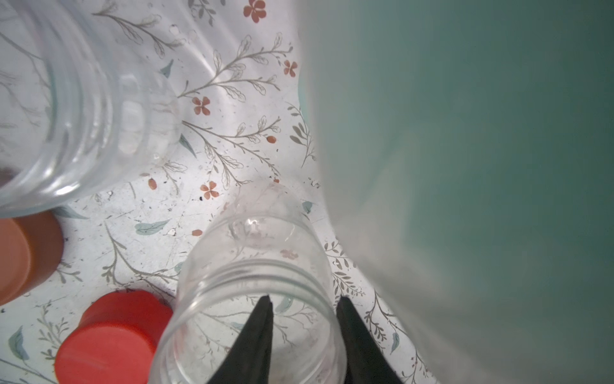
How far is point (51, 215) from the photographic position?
0.156 metres

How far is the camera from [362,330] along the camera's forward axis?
0.073 metres

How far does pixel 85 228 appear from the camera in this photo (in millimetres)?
165

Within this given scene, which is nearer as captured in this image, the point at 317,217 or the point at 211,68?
the point at 211,68

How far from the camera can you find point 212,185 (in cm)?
17.9

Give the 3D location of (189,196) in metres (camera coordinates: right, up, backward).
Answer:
(-0.095, -0.007, -0.177)

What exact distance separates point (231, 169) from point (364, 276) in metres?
0.170

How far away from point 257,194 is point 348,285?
13.2 centimetres

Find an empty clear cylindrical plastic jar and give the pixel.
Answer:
(265, 239)

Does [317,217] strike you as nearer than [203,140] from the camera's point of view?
No

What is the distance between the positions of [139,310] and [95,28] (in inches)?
7.57

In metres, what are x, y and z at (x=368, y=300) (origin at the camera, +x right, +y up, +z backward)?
(0.071, -0.117, -0.237)

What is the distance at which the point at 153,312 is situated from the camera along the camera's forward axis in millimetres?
174

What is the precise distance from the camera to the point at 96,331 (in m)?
0.151

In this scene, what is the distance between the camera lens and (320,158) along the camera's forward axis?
202mm

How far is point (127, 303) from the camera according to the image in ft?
0.555

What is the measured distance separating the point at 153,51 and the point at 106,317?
0.602 feet
